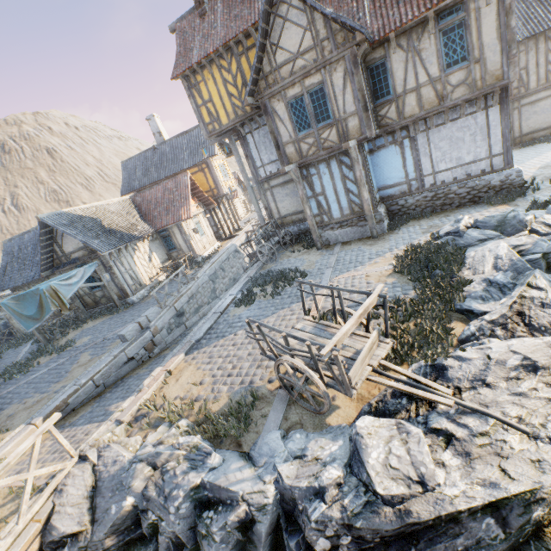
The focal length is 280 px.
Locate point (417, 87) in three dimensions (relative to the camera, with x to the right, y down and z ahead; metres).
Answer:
(5.35, -7.07, 10.35)

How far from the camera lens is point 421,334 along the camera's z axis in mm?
5797

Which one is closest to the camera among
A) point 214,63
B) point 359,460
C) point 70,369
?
point 359,460

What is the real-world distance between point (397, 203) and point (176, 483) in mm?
12947

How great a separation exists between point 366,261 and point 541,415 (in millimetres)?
7191

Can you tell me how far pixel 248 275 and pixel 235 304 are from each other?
286 centimetres

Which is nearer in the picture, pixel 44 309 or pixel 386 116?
pixel 386 116

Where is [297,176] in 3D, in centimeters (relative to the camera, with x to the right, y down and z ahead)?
(97, -440, 1218)

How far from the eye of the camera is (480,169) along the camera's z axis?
11.2 meters

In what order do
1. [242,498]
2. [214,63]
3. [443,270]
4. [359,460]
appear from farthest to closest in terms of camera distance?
1. [214,63]
2. [443,270]
3. [242,498]
4. [359,460]

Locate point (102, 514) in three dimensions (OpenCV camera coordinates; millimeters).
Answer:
(-2910, 4028, 4645)

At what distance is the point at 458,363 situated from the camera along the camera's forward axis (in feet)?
13.6

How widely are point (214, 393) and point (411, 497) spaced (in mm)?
4437

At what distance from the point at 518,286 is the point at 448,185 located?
7.89 metres

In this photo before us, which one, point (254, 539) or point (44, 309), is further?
point (44, 309)

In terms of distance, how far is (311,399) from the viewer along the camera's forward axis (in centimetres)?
483

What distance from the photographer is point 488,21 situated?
895cm

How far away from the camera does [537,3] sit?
15.9 metres

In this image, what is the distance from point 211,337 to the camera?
9.12 meters

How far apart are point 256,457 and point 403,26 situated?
13.5 m

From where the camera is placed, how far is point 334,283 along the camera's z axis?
9.46 m

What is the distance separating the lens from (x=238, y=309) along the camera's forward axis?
10.4 m

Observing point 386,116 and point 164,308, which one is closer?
point 386,116
